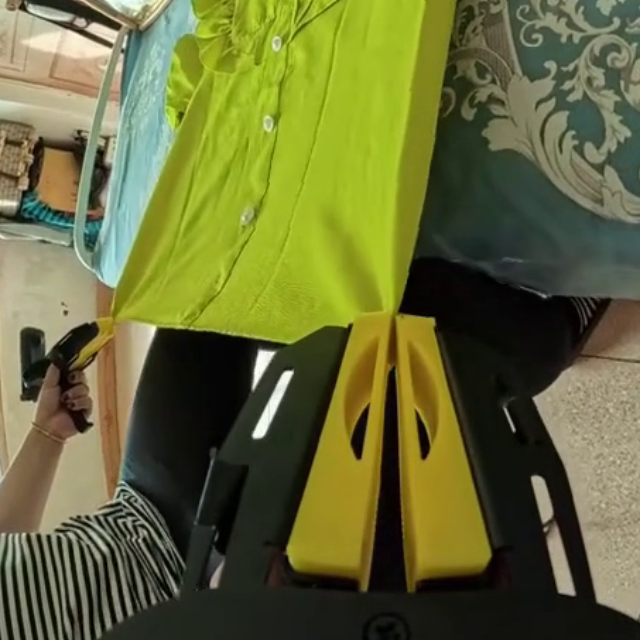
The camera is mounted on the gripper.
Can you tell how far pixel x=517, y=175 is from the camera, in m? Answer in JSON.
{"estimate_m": 0.309}

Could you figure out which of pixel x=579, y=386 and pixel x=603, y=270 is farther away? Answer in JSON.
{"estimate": "pixel x=579, y=386"}

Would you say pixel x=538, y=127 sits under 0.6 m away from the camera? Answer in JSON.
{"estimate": true}

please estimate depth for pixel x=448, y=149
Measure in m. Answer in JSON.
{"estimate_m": 0.364}

